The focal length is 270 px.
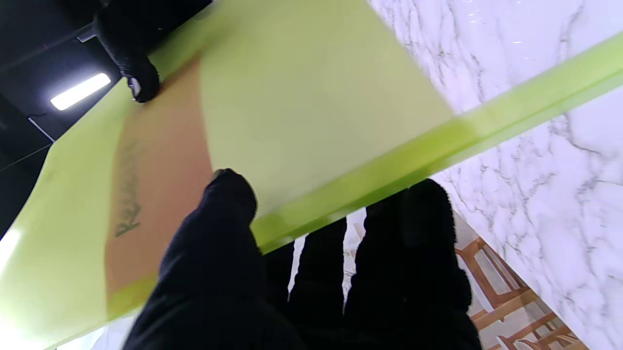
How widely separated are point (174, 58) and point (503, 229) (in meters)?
0.469

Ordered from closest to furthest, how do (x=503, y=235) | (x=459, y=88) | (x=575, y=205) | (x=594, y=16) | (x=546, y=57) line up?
(x=594, y=16) < (x=546, y=57) < (x=575, y=205) < (x=459, y=88) < (x=503, y=235)

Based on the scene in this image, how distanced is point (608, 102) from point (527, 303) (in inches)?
18.69

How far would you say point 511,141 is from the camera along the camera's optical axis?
1.002 feet

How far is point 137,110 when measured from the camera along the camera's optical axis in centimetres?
20.7

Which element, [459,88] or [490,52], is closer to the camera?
[490,52]

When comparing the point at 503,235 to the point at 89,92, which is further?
the point at 89,92

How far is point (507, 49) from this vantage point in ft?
0.846

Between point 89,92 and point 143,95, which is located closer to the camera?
point 143,95

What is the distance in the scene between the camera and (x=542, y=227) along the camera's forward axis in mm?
314

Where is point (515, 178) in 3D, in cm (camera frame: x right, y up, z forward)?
(25.7, 1.0, 32.4)

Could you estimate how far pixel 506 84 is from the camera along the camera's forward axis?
0.908 ft

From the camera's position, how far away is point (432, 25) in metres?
0.351

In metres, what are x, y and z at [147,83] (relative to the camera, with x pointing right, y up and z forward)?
(-0.116, 0.075, 0.195)

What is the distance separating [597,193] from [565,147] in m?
0.048

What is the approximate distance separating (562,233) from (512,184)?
0.074 meters

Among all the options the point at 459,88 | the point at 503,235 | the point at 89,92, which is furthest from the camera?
the point at 89,92

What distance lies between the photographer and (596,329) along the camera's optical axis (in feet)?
0.964

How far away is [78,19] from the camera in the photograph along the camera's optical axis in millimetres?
3480

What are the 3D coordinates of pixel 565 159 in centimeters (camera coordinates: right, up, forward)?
(24.6, 2.5, 24.9)

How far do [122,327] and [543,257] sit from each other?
888 mm

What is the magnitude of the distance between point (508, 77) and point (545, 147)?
0.080 meters

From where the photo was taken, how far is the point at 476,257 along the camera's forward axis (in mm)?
587
